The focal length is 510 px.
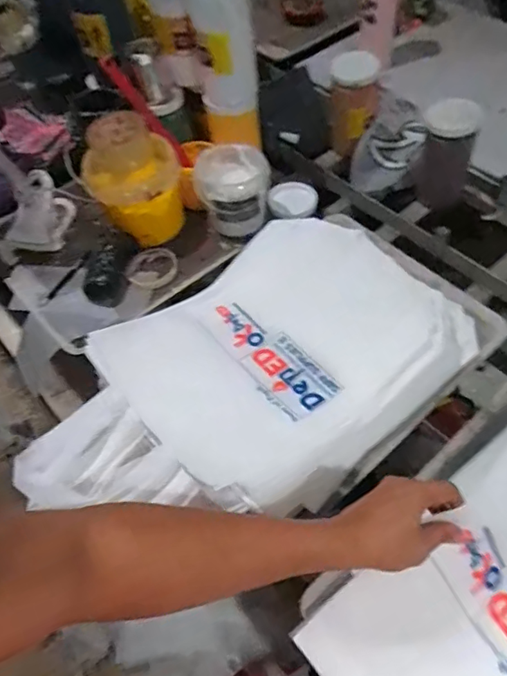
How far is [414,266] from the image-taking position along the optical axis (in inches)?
36.09

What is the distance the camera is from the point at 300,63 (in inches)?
52.20

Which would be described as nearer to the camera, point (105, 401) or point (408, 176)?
point (105, 401)

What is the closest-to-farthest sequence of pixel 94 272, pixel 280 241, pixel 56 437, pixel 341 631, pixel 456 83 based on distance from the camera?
pixel 341 631 < pixel 56 437 < pixel 280 241 < pixel 94 272 < pixel 456 83

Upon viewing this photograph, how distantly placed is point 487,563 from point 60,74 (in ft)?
4.25

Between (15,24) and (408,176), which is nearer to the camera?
(408,176)

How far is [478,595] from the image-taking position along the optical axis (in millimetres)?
498

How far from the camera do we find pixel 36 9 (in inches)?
47.35

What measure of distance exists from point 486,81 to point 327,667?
1.32 metres

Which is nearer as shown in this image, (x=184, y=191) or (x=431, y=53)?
(x=184, y=191)

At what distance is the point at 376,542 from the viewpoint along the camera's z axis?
41.8cm

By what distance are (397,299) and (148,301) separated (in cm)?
43.3

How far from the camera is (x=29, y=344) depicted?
36.76 inches

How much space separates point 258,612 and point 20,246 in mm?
1035

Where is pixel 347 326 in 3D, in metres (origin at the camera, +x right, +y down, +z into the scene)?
(0.141, -0.016, 0.747)

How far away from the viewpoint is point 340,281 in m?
0.78

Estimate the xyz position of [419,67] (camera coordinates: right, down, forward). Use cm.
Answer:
(41.6, -66.7, 129.4)

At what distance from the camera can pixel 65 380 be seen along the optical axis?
123.6cm

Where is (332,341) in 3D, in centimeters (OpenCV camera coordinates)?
(11.9, 0.7, 74.2)

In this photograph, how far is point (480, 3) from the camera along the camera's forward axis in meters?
2.37

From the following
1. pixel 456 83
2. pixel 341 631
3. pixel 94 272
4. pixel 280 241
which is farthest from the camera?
pixel 456 83

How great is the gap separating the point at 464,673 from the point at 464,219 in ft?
2.67

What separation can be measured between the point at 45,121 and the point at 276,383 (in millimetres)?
924
